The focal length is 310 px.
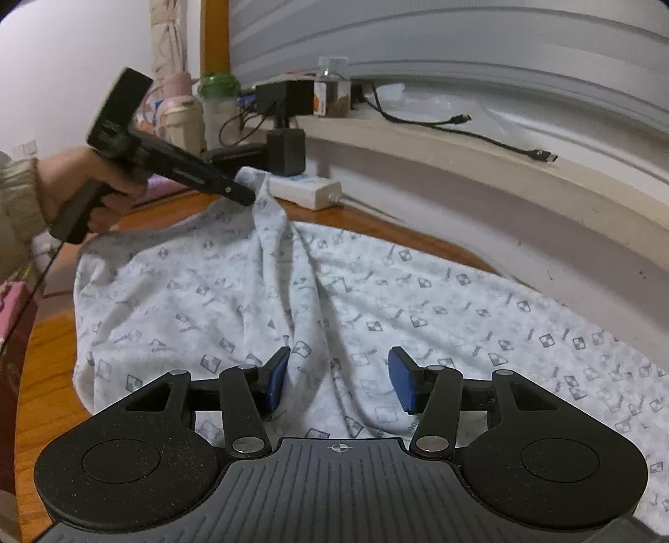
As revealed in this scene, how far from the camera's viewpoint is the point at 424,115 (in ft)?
1.096

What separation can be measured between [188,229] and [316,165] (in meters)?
0.248

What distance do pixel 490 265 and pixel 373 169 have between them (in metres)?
0.197

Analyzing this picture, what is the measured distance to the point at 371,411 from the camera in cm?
14.3

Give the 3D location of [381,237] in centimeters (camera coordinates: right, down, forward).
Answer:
(4.3, -3.8, 32.8)

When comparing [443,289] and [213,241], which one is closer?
[443,289]

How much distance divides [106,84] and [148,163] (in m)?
1.576

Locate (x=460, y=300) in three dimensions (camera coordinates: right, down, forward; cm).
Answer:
(9.1, 2.0, 22.7)

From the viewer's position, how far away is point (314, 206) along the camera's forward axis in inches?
15.40

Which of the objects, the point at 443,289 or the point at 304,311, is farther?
the point at 443,289

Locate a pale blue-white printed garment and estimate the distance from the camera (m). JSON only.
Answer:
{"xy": [376, 301], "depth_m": 0.214}

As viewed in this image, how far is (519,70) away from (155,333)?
41.1 centimetres

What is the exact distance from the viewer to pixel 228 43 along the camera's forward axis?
84.6cm

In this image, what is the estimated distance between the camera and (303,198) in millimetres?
399

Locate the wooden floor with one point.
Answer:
(46, 376)

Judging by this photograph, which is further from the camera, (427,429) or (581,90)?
(581,90)

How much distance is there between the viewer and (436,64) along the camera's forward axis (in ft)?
1.075

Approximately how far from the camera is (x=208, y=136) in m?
0.591

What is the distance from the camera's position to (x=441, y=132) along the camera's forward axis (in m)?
0.297
